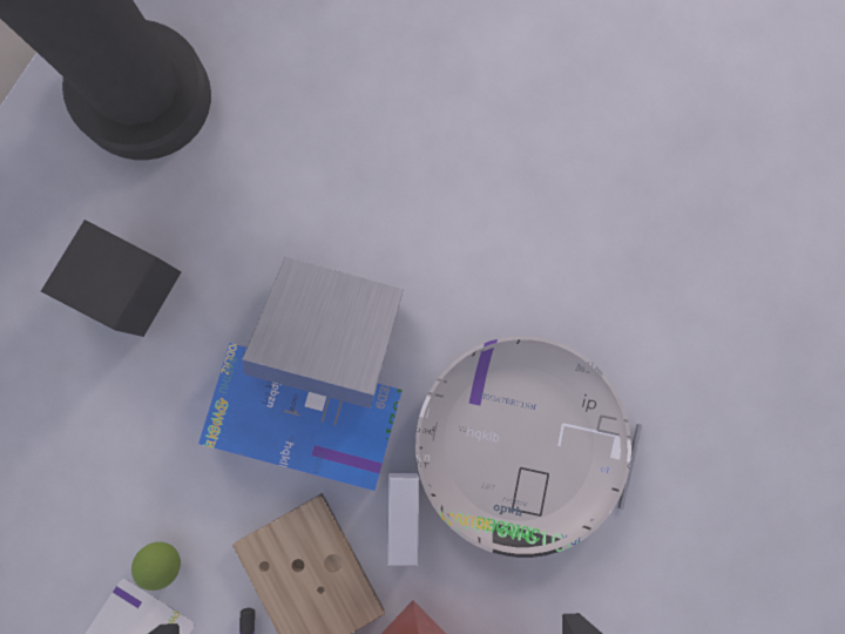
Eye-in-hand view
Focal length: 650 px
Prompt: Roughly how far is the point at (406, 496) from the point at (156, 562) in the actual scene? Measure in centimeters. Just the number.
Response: 15.1

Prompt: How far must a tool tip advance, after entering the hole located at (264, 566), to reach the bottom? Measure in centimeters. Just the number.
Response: 0.4

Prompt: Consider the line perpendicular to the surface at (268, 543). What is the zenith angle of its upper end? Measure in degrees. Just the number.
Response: 0

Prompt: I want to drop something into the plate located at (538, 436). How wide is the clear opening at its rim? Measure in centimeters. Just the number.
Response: 13.4

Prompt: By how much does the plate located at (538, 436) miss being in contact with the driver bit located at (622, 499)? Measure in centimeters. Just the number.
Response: 1.0

